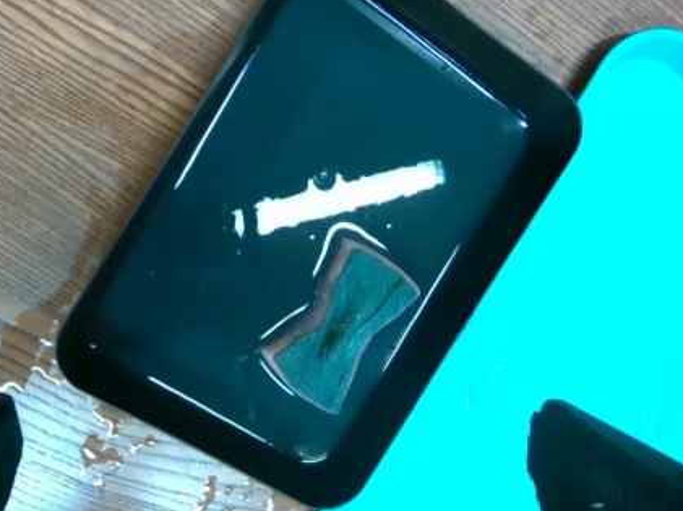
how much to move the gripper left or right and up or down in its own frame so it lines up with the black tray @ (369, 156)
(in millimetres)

55 millimetres to the right, 22 millimetres down.

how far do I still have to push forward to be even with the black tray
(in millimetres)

Approx. 231 millimetres.

